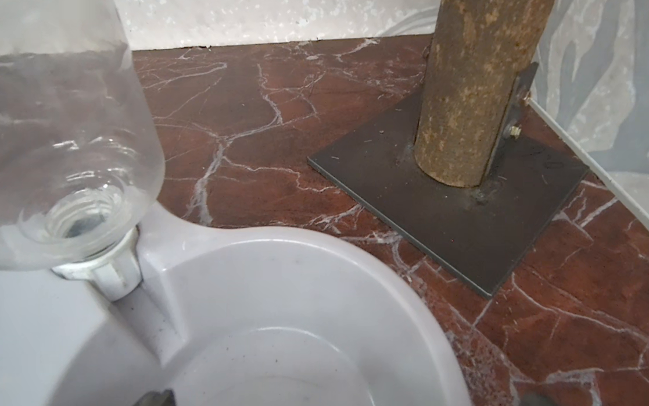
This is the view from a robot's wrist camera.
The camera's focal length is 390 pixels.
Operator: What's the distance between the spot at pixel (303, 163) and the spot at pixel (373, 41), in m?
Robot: 0.198
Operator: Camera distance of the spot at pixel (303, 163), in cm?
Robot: 27.9
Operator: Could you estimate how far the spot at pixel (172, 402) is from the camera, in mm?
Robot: 102
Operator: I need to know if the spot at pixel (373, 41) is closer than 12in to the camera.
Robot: No
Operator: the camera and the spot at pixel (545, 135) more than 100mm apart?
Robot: Yes
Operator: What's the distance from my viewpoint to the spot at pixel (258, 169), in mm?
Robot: 273
